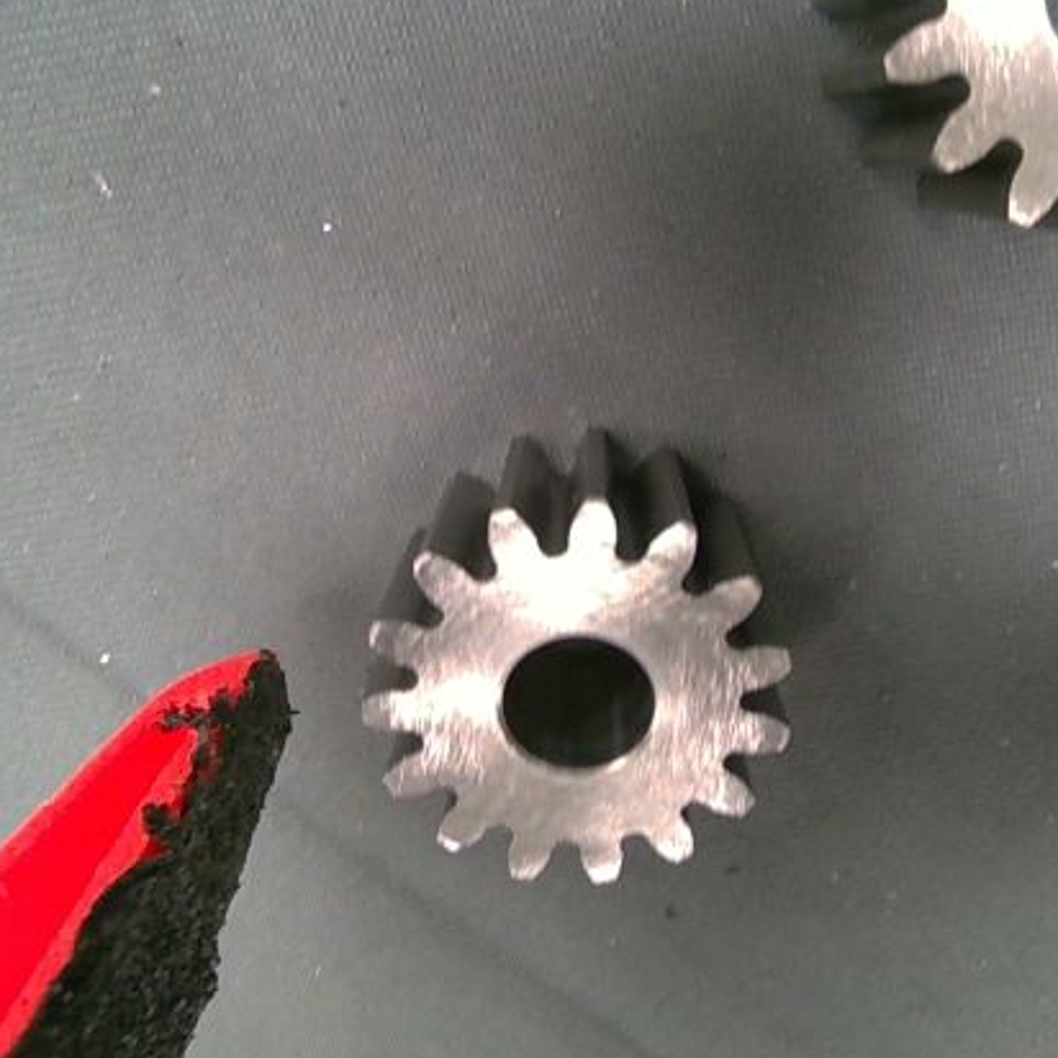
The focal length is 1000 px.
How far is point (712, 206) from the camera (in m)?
0.10
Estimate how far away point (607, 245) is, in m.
0.11
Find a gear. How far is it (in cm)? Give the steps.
Location: (553, 573)
Edge pixels: (373, 726), (758, 597)
Size in the image = √((758 - 373)² + (726 - 597)²) = 406 px
Physical size ≈ 3.9 cm
Depth = focal length · physical size / size in the image = 1000 · 3.9 / 406 = 9.6 cm
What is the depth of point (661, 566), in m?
0.09
